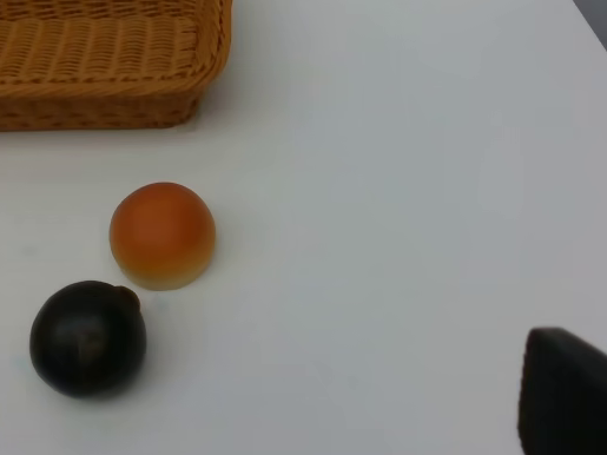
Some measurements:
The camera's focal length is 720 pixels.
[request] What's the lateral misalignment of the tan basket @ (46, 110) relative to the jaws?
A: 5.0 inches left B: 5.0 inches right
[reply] A
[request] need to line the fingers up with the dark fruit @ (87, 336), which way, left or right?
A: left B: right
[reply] A
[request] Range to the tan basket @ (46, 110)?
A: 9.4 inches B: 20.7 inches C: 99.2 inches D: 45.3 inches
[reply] B
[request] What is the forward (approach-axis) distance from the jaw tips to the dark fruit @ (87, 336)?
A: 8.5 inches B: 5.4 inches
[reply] A
